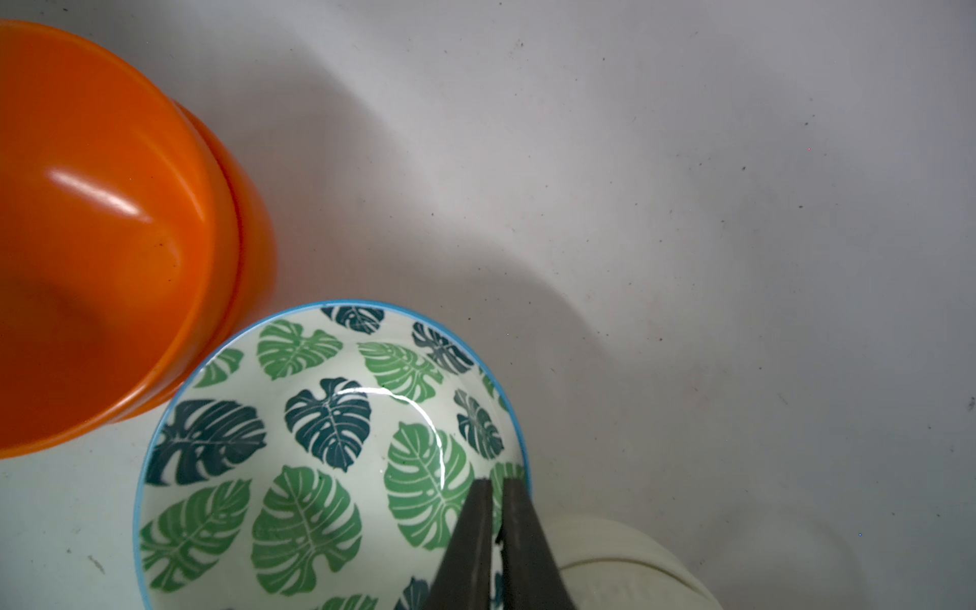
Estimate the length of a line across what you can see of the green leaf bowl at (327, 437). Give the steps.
Actual span ≈ 12.0 cm
Edges: (147, 455), (526, 455)
Apparent span = 526 − 147 = 379 px
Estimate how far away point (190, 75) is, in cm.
16.9
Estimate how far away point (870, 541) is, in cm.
19.9
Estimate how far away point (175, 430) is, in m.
0.111
